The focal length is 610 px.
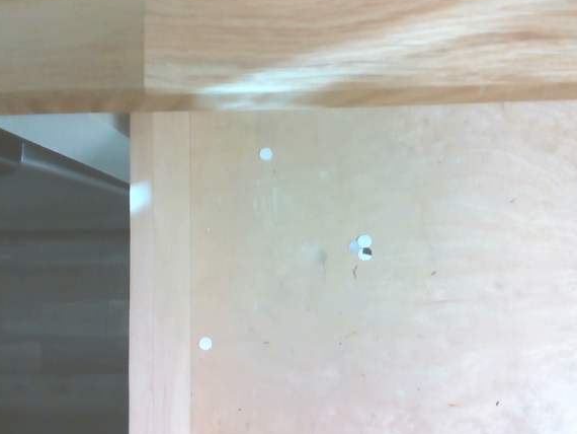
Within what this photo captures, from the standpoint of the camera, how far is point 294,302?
364mm

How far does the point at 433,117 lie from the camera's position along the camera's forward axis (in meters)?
0.36

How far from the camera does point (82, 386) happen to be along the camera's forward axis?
4.673 feet

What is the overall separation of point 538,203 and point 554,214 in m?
0.01

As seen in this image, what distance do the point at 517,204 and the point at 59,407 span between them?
1328mm

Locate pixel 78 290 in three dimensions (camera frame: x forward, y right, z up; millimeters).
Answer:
(1437, -483, -169)

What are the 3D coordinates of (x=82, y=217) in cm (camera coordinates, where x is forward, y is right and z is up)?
(144.3, -47.7, -0.1)

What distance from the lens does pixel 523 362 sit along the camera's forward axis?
354 millimetres

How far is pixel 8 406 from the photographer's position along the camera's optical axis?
4.708 feet

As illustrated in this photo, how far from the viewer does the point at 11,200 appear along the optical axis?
57.15 inches

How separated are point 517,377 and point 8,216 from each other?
4.430 feet

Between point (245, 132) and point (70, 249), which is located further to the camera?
point (70, 249)

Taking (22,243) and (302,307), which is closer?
(302,307)

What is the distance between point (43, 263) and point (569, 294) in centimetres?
131.2

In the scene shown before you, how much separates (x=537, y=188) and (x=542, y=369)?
10.4 cm

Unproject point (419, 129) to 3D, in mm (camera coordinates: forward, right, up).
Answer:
(364, 78, 52)

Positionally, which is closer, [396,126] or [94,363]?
[396,126]

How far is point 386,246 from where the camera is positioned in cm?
36.2

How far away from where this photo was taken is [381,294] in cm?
36.1

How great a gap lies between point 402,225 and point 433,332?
2.53 inches

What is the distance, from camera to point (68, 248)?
1.44m
